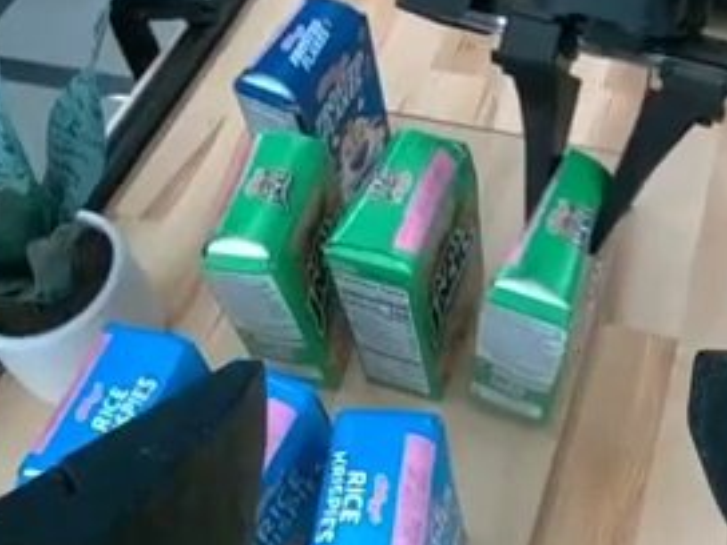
camera to the surface at (578, 386) distance pls
[metres]
Answer: 0.496
Can you tell if the surface at (380, 25) is more than 0.51 m away from the camera?
Answer: yes
how far apart the surface at (717, 466) and the surface at (260, 204)
[metres]
Answer: 0.302
